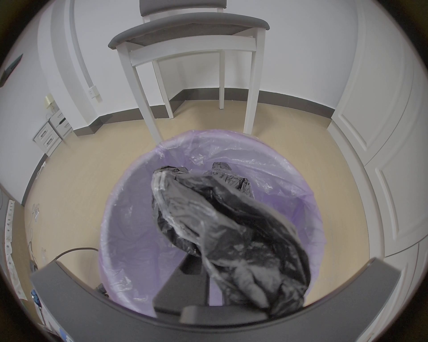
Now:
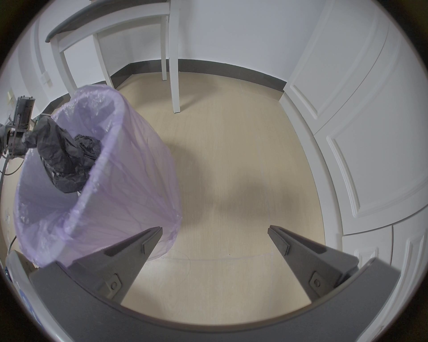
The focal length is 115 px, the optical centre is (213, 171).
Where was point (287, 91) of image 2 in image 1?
[335, 120]
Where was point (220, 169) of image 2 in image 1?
hidden
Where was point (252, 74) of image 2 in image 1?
[300, 101]
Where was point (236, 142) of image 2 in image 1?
[303, 177]
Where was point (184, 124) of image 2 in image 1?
hidden
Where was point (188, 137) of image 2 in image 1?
hidden
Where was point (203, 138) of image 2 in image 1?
hidden
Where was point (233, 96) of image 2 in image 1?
[289, 127]
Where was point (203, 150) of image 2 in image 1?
hidden
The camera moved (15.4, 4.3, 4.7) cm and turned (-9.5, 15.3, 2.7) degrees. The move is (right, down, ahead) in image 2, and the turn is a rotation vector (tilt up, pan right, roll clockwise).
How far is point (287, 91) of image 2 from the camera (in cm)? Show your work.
In image 1: (335, 120)
Lens distortion: too large to triangulate
Estimated depth: about 51.9 cm
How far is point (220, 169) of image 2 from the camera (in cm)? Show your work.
In image 1: hidden, so can't triangulate
Estimated depth: about 34.7 cm
